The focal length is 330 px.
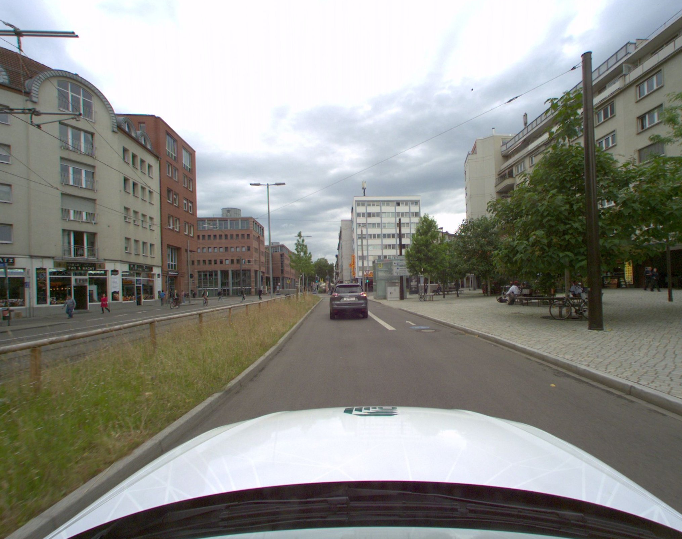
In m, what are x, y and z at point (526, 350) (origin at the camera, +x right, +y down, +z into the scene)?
(4.04, 1.73, 6.64)

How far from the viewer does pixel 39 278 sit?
27342mm

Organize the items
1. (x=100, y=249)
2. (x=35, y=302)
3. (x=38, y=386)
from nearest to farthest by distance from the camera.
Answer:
(x=38, y=386)
(x=35, y=302)
(x=100, y=249)

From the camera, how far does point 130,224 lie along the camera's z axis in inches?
1361

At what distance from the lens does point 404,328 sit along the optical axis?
37.0 feet

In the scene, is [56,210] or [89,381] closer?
[89,381]

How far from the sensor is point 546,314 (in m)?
13.0

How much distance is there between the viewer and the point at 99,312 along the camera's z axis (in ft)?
100

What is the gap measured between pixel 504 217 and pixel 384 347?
8036 mm

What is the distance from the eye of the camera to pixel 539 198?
1032cm

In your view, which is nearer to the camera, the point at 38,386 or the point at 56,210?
the point at 38,386

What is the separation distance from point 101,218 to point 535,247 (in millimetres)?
34914

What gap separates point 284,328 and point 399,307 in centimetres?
1242

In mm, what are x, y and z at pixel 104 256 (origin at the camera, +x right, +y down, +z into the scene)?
(-21020, -1064, 31190)

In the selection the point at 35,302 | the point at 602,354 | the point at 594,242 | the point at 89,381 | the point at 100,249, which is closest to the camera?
the point at 89,381

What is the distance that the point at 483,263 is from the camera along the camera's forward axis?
29259mm

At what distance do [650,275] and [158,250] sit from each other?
47.2m

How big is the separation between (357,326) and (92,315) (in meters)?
26.7

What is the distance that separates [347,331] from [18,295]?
36.8m

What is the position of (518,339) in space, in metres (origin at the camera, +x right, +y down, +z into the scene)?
(4.46, 1.72, 7.73)

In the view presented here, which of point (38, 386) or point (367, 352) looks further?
point (367, 352)

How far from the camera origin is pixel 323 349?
803 cm

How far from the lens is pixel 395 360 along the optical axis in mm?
6597
